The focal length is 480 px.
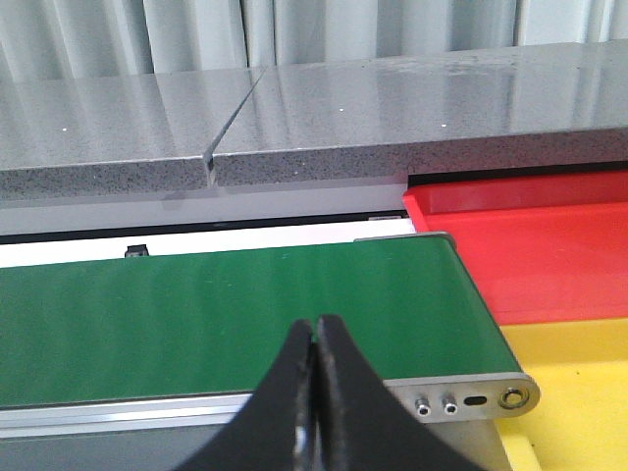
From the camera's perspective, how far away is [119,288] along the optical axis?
0.351m

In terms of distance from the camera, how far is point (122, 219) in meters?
0.576

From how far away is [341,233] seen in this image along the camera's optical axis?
54.7 cm

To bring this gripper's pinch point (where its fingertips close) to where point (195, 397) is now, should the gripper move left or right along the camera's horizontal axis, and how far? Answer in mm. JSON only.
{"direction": "left", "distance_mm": 63}

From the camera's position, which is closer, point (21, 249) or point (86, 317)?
point (86, 317)

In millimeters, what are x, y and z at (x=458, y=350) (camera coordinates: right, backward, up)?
(81, -268, -70)

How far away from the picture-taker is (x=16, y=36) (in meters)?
1.104

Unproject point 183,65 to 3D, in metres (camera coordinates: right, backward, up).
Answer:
(-0.294, -1.125, 0.367)

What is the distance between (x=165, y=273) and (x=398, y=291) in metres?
0.174

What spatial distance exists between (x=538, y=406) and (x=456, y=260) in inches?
4.16

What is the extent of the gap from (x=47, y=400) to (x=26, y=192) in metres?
0.360

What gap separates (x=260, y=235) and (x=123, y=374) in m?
0.299

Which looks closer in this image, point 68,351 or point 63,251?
point 68,351

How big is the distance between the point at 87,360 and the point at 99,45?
102.5cm

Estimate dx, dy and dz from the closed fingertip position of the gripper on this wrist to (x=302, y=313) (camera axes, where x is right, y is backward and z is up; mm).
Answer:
(-8, -192, -25)

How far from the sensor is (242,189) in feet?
1.809

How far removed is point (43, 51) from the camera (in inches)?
45.50

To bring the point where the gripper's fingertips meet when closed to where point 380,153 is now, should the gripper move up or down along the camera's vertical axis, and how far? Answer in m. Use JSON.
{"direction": "up", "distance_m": 0.108}

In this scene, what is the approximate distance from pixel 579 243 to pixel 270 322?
345mm

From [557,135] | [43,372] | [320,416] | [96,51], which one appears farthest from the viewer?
[96,51]

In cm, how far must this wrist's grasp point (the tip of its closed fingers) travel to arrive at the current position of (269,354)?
16.9

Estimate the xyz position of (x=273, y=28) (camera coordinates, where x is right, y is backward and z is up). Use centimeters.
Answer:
(-8.3, -106.3, 42.7)

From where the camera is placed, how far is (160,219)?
1.889ft

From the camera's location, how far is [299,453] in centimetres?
6.3

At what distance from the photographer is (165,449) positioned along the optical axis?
26.9cm

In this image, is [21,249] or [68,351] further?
[21,249]

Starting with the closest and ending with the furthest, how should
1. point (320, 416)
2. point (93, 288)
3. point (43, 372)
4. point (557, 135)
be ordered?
point (320, 416) → point (43, 372) → point (93, 288) → point (557, 135)
